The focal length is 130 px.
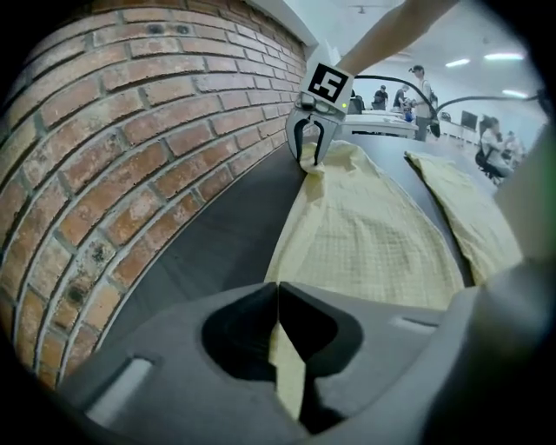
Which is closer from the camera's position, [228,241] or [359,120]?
[228,241]

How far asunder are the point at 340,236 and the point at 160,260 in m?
0.303

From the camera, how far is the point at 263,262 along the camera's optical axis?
0.149m

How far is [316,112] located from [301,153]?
0.303ft

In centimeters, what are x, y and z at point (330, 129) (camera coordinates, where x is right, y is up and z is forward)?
(10.6, 17.7, 22.1)

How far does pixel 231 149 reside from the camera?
32.0 cm

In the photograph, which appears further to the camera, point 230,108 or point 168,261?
point 230,108

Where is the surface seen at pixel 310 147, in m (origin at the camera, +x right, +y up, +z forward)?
(0.086, 0.185, 0.309)

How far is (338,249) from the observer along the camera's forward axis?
137 mm

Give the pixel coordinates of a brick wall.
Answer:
[130, 130]

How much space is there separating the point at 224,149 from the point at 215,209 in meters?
0.166

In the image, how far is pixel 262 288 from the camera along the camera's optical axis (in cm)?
9.3

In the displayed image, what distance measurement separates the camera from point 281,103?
0.476 meters

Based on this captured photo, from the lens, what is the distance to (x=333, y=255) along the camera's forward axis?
133 millimetres

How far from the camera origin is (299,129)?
0.808 ft

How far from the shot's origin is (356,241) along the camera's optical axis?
0.138 metres

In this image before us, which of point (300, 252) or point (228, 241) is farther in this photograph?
point (228, 241)

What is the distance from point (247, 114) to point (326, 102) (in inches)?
10.51
